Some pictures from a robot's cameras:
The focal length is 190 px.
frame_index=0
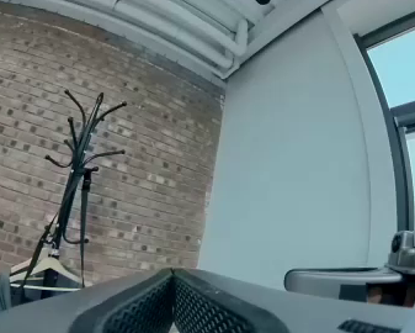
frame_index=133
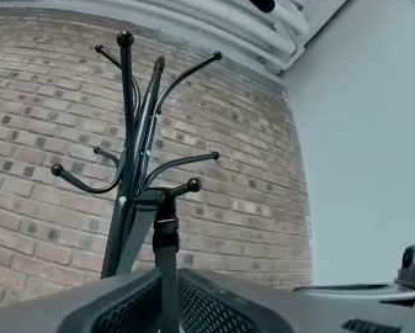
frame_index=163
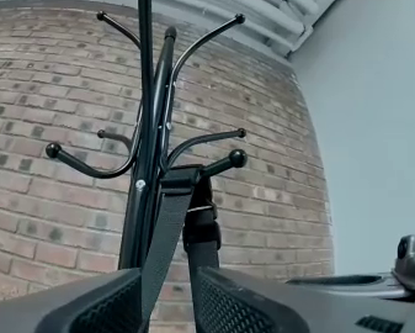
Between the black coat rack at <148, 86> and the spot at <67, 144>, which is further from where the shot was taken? The spot at <67, 144>.
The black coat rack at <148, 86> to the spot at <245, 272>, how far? 24.2in.
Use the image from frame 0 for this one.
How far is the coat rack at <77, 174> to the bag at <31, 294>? 20.9in.
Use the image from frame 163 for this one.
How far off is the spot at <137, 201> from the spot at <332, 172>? 42.7in.
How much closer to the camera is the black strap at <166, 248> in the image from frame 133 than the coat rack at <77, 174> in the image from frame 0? 15.9in.
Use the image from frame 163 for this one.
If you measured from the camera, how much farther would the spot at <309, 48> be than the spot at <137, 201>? 41.1in.
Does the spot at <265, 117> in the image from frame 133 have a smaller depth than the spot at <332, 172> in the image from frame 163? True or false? False.
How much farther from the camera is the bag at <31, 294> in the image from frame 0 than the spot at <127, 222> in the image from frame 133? 5.9in.
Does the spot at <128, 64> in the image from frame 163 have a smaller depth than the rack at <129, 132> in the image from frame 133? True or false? False.
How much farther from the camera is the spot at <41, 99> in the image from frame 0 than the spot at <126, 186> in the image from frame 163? 12.9in.
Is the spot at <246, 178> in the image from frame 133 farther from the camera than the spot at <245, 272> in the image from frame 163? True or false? True.
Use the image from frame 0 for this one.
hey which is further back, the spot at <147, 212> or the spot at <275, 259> The spot at <147, 212>.
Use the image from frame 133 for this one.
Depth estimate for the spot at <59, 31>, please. 28.3in.
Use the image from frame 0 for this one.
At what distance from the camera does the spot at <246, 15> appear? 55.0in.
